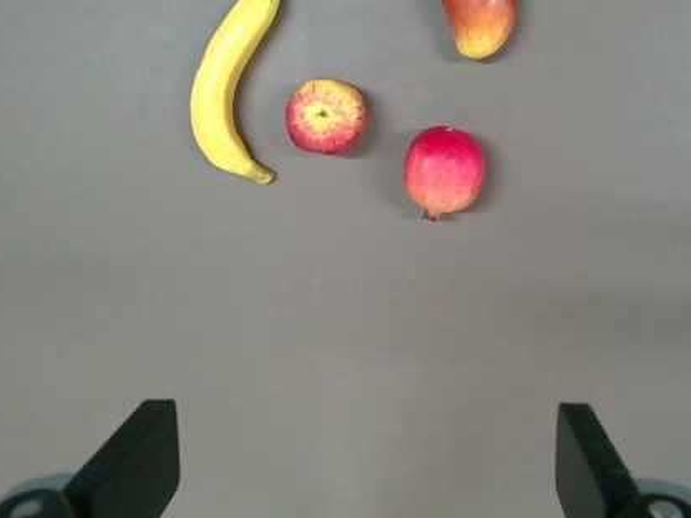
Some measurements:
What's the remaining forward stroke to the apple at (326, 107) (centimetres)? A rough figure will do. 42
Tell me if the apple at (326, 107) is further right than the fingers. No.
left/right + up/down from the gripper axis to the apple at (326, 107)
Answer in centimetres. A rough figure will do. left: 6 and up: 10
